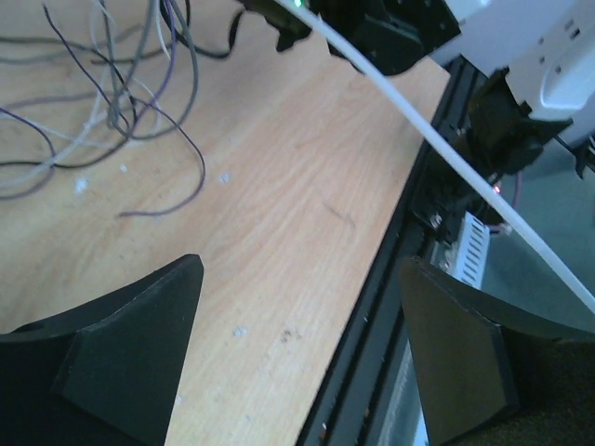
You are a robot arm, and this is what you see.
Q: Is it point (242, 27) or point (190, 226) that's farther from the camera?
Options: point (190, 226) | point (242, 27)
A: point (242, 27)
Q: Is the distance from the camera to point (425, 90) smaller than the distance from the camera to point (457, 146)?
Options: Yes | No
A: No
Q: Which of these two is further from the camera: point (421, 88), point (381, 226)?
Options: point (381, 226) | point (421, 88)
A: point (421, 88)
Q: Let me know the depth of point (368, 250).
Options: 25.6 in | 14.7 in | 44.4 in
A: 14.7 in
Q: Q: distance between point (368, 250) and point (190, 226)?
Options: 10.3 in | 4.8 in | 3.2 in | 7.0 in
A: 7.0 in
